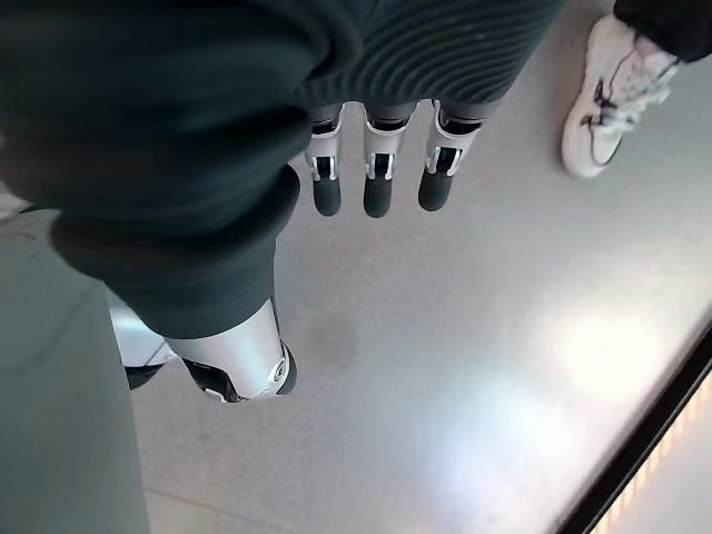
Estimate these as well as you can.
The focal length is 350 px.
Which one is farther, camera-wise: the point at column 168, row 431 or the point at column 19, row 402? Answer: point at column 168, row 431
What is the depth value of the point at column 577, row 284 (m)? Number only. Answer: 0.645
Tell me if the point at column 157, row 488 is beyond 0.4 m from the camera. True or false? Answer: True
Depth of the point at column 443, row 295 from the viewer (m)? Number only. Answer: 0.615
dist the point at column 19, row 402 to the point at column 157, row 488 (m)? Number only. Answer: 0.619
